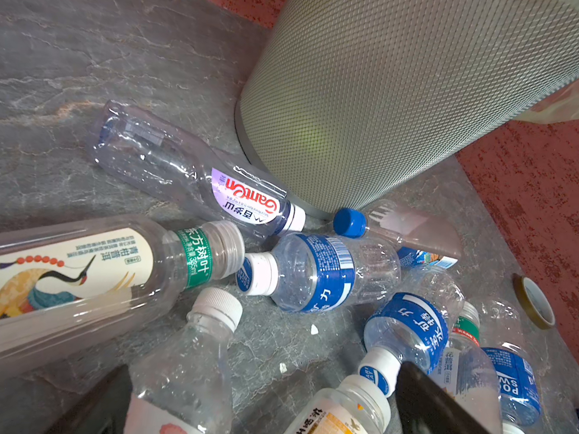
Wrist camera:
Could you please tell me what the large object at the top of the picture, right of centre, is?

A metal mesh bin

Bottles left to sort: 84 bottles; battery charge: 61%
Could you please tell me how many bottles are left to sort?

There are 84 bottles left to sort.

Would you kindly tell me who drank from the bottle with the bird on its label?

I'm sorry, but the photo can't tell me who drank from that bottle.

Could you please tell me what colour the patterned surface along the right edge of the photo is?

The patterned surface along the right edge is red.

What's the distance from the claw tips to the crane-labelled bottle at <53, 279>? No need to be exact.

107 mm

